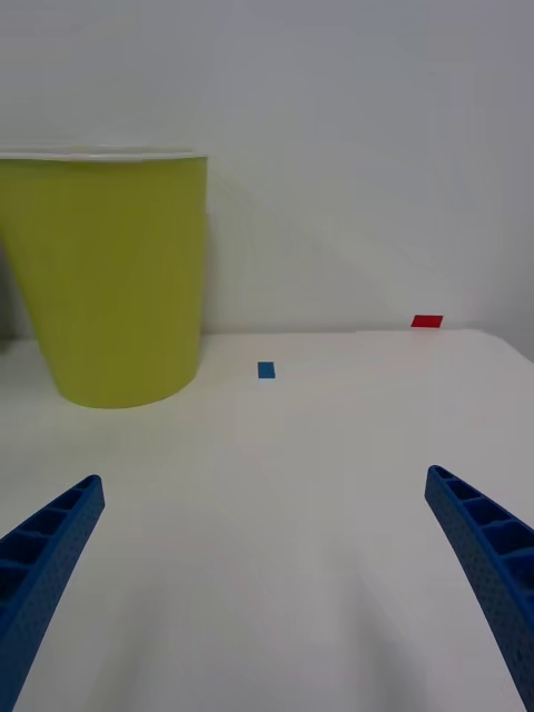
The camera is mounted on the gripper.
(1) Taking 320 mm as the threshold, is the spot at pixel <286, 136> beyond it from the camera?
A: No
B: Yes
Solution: B
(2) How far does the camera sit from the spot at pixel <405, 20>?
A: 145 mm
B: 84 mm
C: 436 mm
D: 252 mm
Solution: C
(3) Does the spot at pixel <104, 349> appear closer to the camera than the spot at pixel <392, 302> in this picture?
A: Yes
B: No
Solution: A
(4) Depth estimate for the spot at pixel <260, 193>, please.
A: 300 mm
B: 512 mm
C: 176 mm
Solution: B
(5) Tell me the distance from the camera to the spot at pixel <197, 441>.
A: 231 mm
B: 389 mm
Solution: B
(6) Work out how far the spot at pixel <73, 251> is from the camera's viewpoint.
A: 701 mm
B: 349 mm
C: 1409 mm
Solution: B
